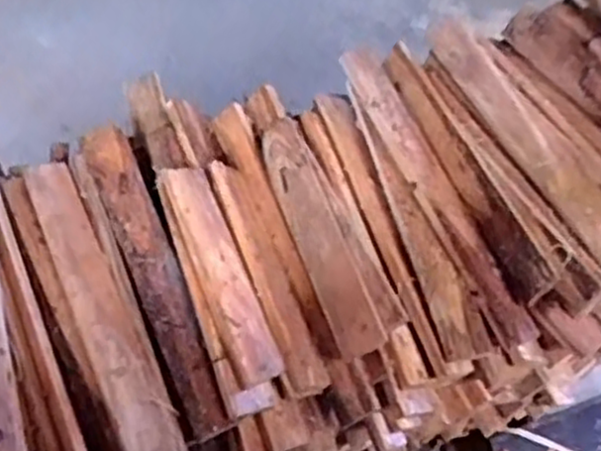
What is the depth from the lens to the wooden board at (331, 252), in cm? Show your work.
Edge pixels: (273, 123), (367, 354)
Real size across the view: about 35.5 cm
Size in the image = sqrt((367 - 273)^2 + (354 - 123)^2) = 249 px
Focal length: about 740 px
Depth = focal length * real size / size in the image = 740 * 35.5 / 249 = 105.5 cm
